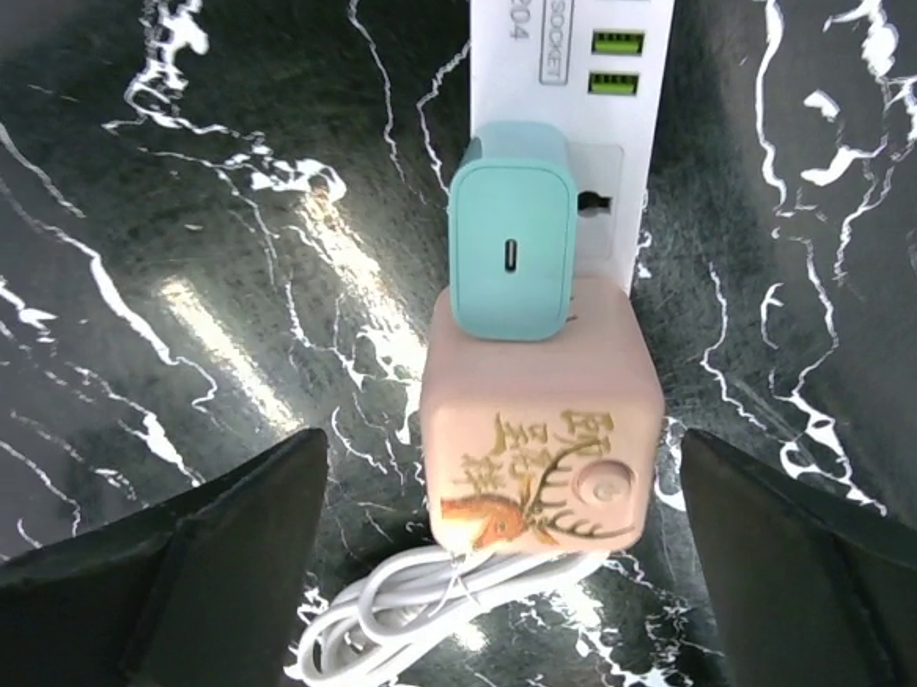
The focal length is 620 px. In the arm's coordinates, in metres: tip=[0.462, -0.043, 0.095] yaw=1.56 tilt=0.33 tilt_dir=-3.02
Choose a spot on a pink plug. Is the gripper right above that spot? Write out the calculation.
Pink plug: at (540, 429)
Spot straight below the gripper: (502, 442)
Error right in the image: about 0.009 m
Error up in the image: about 0.007 m
Image right, in the arm's axes = (cos(yaw), sin(yaw)) = (cos(1.56), sin(1.56)) = (0.011, 1.000)
Image up, in the arm's axes = (-sin(yaw), cos(yaw)) = (-1.000, 0.011)
Move = error right * image right + error up * image up = 0.009 * (0.011, 1.000) + 0.007 * (-1.000, 0.011) = (-0.007, 0.009) m
New position = tip + move = (0.462, -0.043) + (-0.007, 0.009) = (0.455, -0.034) m
Length of the move = sqrt((-0.007)^2 + 0.009^2) = 0.011 m
Lined up (within 0.02 m)? 0.011 < 0.02, so yes
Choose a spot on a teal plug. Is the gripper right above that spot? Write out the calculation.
Teal plug: at (511, 206)
Spot straight below the gripper: (502, 442)
Error right in the image: about 0.001 m
Error up in the image: about 0.054 m
Image right, in the arm's axes = (cos(yaw), sin(yaw)) = (cos(1.56), sin(1.56)) = (0.011, 1.000)
Image up, in the arm's axes = (-sin(yaw), cos(yaw)) = (-1.000, 0.011)
Move = error right * image right + error up * image up = 0.001 * (0.011, 1.000) + 0.054 * (-1.000, 0.011) = (-0.054, 0.002) m
New position = tip + move = (0.462, -0.043) + (-0.054, 0.002) = (0.408, -0.041) m
Length of the move = sqrt((-0.054)^2 + 0.002^2) = 0.054 m
Lined up (within 0.02 m)? 0.054 >= 0.02, so no
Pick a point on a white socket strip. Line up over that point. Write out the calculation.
White socket strip: at (537, 60)
Spot straight below the gripper: (502, 442)
Error right in the image: about 0.006 m
Error up in the image: about 0.079 m
Image right, in the arm's axes = (cos(yaw), sin(yaw)) = (cos(1.56), sin(1.56)) = (0.011, 1.000)
Image up, in the arm's axes = (-sin(yaw), cos(yaw)) = (-1.000, 0.011)
Move = error right * image right + error up * image up = 0.006 * (0.011, 1.000) + 0.079 * (-1.000, 0.011) = (-0.079, 0.007) m
New position = tip + move = (0.462, -0.043) + (-0.079, 0.007) = (0.383, -0.036) m
Length of the move = sqrt((-0.079)^2 + 0.007^2) = 0.079 m
Lined up before moving (within 0.02 m)? 0.079 >= 0.02, so no
